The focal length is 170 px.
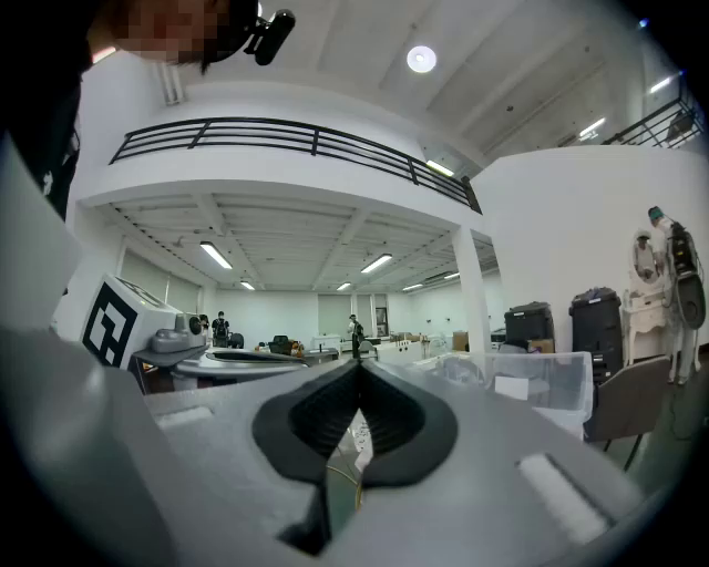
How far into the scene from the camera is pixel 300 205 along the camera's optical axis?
6.611 feet

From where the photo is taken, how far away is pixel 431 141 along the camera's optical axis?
127.89 inches

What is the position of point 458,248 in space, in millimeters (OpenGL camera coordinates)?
(1501, 450, -2308)

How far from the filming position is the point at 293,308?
5.548 meters

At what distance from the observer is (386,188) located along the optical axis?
5.891 feet

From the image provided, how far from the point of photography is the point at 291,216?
7.245ft

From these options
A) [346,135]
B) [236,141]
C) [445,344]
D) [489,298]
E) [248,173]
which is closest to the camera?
[248,173]

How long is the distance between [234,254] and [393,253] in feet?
11.428

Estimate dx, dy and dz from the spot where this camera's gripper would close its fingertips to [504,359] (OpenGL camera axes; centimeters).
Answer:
(63.6, -29.9, -43.9)

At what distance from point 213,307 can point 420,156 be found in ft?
23.825

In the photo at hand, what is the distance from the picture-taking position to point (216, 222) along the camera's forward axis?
1.776 meters

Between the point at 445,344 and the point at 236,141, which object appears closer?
the point at 236,141

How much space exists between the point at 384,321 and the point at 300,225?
4673 mm

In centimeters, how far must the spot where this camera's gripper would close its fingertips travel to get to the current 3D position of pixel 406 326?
644.3

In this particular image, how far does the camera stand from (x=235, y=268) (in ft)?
12.464

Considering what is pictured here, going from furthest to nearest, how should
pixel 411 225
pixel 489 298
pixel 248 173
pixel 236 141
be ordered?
1. pixel 489 298
2. pixel 411 225
3. pixel 236 141
4. pixel 248 173

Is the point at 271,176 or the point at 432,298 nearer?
the point at 271,176

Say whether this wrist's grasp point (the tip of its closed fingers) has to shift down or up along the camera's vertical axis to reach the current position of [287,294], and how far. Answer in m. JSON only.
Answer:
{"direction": "down", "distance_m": 0.499}

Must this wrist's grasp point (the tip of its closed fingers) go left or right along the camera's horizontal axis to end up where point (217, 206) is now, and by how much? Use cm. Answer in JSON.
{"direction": "left", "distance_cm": 182.8}

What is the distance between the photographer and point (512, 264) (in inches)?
86.14

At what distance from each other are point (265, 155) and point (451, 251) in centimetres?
420.8

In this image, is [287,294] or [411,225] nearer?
[411,225]

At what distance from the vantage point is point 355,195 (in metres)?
1.614

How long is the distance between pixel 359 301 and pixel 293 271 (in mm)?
2636

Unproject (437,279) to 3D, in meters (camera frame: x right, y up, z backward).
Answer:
(2.769, -0.052, -5.635)

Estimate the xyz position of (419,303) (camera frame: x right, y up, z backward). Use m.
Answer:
(2.335, -1.004, -6.245)

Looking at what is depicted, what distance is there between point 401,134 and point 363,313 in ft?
17.823
